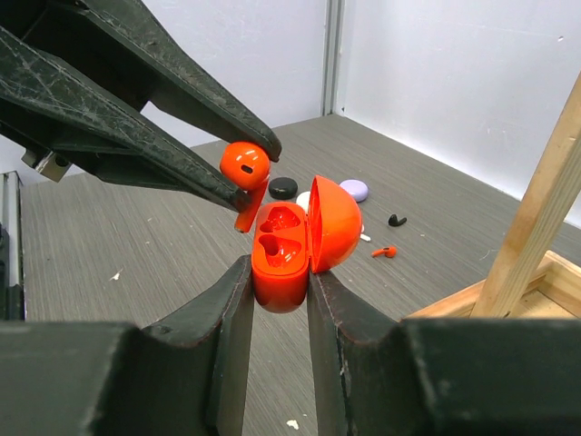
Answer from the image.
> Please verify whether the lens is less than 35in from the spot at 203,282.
Yep
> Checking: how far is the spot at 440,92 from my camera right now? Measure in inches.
The range from the camera to the spot at 440,92 is 26.7in.
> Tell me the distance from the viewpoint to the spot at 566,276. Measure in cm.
The z-distance from the camera to the spot at 566,276 is 37.9cm.
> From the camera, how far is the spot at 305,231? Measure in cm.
The spot at 305,231 is at a depth of 13.7cm.
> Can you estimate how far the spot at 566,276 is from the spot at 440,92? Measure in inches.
The straight-line distance between the spot at 440,92 and the spot at 566,276 is 16.9in.
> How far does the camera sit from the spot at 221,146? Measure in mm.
The estimated depth of the spot at 221,146 from the camera is 751mm.
